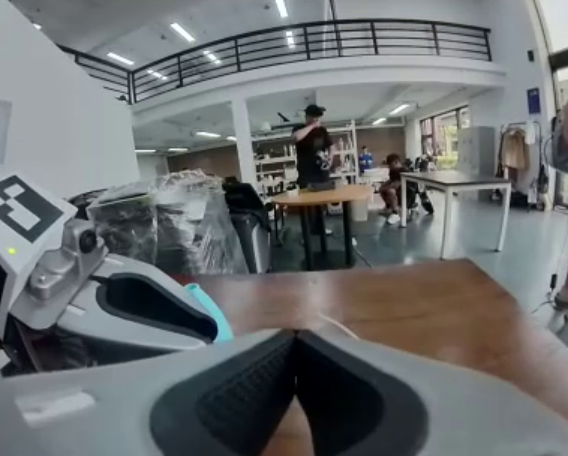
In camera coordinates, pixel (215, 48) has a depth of 138.6in.
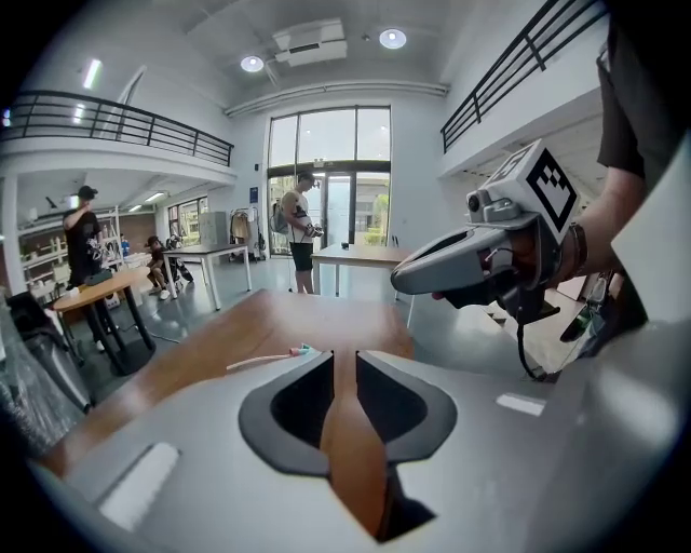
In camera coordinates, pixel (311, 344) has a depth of 15.1in.
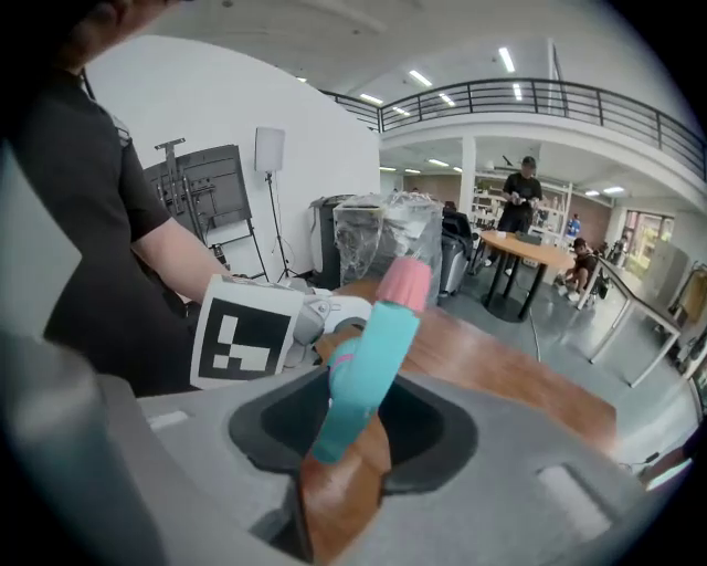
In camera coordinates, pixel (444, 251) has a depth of 55.7in.
